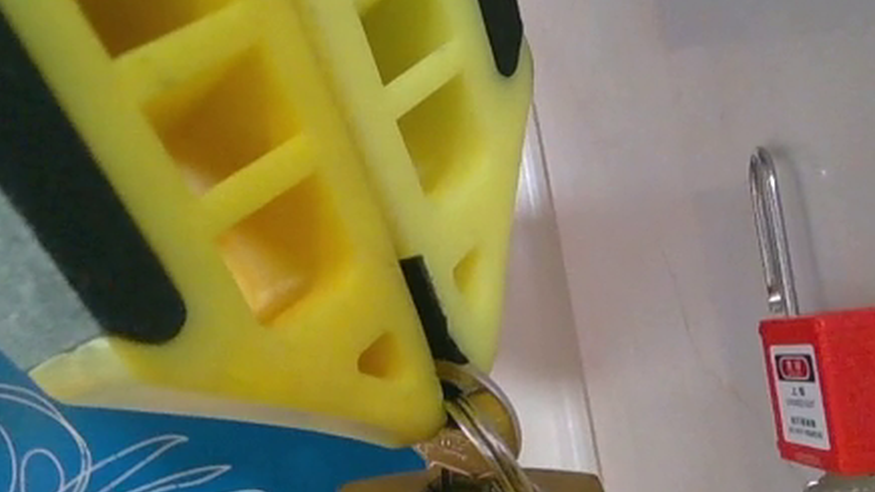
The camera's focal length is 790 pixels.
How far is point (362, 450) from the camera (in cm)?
60.6
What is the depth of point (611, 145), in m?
0.453
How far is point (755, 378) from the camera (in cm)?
31.0
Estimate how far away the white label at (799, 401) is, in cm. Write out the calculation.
Real span ≈ 3.0 cm
Opposite edges: (789, 347), (809, 447)
Span in pixels = √((809 − 789)² + (447 − 347)²) = 102 px
Depth = focal length × real span ÷ span in pixels = 790 × 3.0 ÷ 102 = 23.2 cm
